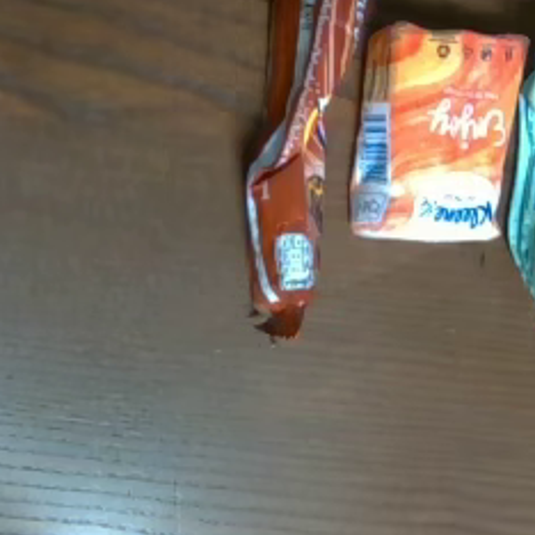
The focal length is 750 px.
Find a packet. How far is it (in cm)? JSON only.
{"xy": [444, 76], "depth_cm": 25.6}
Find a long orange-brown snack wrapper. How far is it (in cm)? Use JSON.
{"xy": [332, 19], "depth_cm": 24.2}
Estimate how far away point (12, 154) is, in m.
0.274
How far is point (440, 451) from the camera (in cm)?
32.5
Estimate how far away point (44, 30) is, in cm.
26.6
